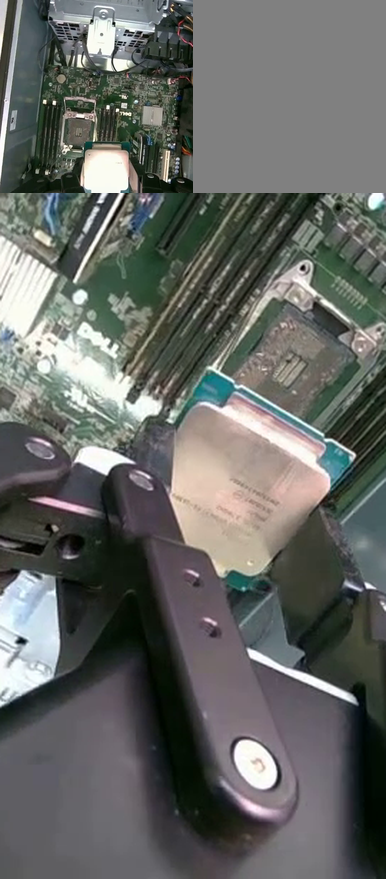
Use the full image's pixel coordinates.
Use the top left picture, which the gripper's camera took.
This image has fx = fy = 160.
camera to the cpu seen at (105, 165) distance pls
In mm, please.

147 millimetres

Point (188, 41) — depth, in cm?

28.3 centimetres

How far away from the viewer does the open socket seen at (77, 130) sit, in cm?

35.0 centimetres

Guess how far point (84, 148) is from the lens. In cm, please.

15.4 centimetres

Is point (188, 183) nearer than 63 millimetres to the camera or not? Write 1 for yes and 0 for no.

0

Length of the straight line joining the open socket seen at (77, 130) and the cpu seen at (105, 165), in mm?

209 millimetres

